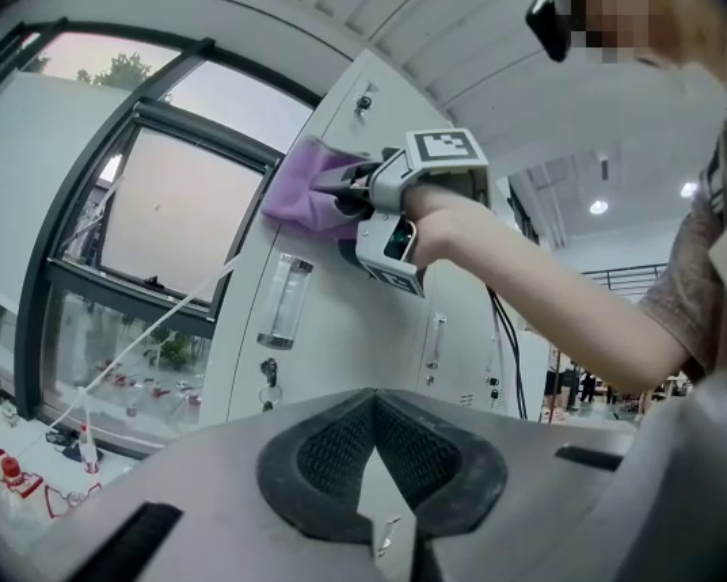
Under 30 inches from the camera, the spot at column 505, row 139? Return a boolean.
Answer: false
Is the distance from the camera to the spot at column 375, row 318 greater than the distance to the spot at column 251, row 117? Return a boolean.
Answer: false
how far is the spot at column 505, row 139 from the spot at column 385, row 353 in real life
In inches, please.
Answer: 80.4 inches
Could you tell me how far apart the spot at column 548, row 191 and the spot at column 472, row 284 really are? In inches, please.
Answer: 202.6 inches
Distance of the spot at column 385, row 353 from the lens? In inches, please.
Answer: 12.0 inches
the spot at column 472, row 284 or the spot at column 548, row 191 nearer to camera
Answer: the spot at column 472, row 284
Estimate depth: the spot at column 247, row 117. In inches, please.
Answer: 35.0 inches
